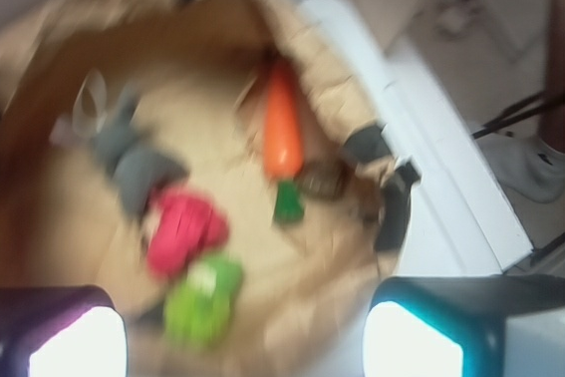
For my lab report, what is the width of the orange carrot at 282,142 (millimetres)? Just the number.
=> 25
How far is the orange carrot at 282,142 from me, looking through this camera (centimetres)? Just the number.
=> 24.7
